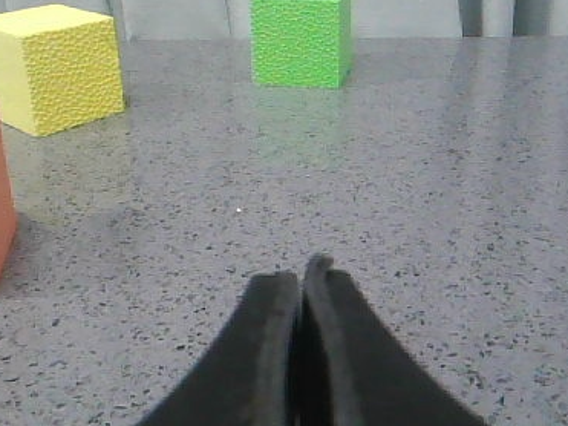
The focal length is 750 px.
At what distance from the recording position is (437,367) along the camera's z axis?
24.7cm

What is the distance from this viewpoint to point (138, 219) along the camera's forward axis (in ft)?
1.12

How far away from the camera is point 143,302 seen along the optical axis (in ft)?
0.93

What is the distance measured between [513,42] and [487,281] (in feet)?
1.22

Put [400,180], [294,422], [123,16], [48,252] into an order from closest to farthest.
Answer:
[294,422] < [48,252] < [400,180] < [123,16]

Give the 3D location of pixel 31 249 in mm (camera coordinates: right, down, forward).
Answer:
(-106, 15, 322)

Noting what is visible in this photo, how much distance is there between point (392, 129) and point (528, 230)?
13.1 cm

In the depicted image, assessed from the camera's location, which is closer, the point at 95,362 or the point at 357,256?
the point at 95,362

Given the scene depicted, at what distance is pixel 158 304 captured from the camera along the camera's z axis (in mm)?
283

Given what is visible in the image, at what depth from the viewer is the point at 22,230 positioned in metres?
0.34

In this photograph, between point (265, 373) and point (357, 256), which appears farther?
point (357, 256)

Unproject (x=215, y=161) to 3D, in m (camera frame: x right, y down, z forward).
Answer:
(-0.037, -0.027, 0.399)

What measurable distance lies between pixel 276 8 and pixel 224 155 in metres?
0.13

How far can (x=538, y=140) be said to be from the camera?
41.3cm

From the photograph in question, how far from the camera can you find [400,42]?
0.61 m

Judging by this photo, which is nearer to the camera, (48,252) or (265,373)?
(265,373)

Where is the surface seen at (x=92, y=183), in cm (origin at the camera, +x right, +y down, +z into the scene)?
(-9.6, -1.5, 38.0)

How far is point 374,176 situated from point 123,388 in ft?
0.59

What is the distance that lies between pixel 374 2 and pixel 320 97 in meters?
0.17

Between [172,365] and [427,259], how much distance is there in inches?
4.43

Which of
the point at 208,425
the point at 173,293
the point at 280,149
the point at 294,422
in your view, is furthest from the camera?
the point at 280,149

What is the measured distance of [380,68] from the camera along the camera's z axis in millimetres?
547

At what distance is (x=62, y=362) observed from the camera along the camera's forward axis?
10.03 inches
